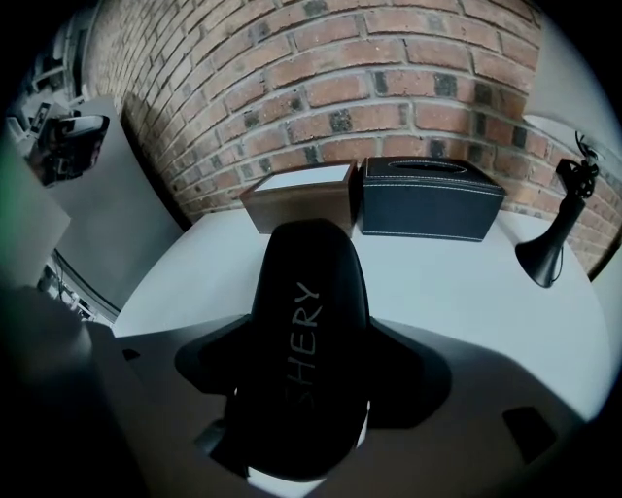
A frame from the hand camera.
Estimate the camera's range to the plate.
I can't answer that: there isn't a plate in the photo.
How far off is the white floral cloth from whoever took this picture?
I can't find the white floral cloth in this picture.
depth of the wooden box
0.222 meters
Point to the black tissue box, then give the depth in metres.
column 428, row 200, 0.158 meters
